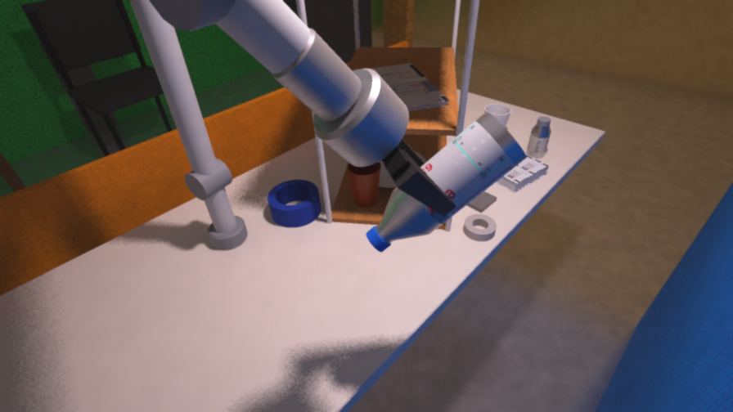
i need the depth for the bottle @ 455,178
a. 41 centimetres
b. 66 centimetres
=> a.
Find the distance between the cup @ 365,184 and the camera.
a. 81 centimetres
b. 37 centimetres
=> a.
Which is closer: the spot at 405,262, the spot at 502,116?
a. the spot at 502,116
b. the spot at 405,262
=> b.
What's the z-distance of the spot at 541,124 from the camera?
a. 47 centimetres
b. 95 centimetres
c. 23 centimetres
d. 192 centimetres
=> b.
